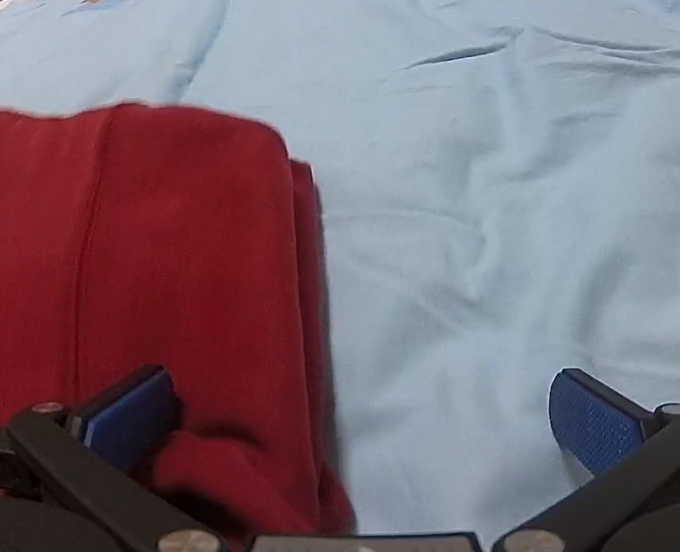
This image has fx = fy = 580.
- So how far away from us is the surface at [658, 71] in this picture?
A) 51.1 cm B) 28.6 cm
- B
- Quick one: depth of the surface at [318, 294]?
A) 19.1 cm B) 32.1 cm C) 11.4 cm D) 6.8 cm
- A
- Need depth of the surface at [128, 316] from the camera.
A) 167.5 cm B) 37.0 cm C) 17.4 cm D) 78.7 cm
- C
